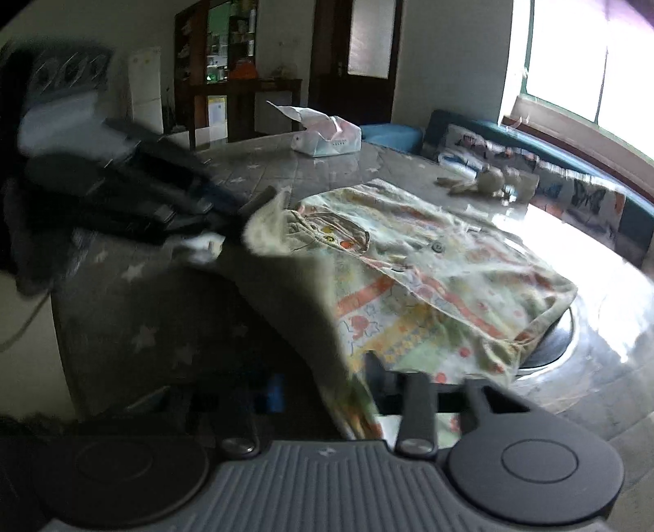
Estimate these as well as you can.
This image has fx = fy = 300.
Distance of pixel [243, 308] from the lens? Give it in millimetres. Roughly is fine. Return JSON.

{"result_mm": 228}

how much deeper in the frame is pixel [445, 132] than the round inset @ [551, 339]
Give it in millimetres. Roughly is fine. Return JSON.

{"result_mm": 1368}

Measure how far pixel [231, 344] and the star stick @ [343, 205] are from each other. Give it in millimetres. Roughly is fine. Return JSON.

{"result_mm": null}

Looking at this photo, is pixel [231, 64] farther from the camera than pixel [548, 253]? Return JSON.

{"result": true}

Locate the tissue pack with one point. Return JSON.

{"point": [327, 136]}

